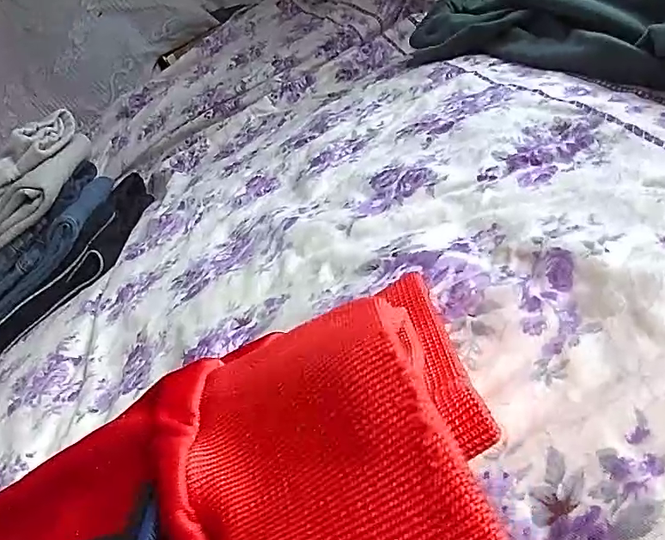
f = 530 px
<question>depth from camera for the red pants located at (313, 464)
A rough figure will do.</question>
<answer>9 cm</answer>
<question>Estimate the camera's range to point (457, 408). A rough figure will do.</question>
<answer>9 cm</answer>
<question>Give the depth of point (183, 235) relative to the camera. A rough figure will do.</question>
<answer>38 cm</answer>
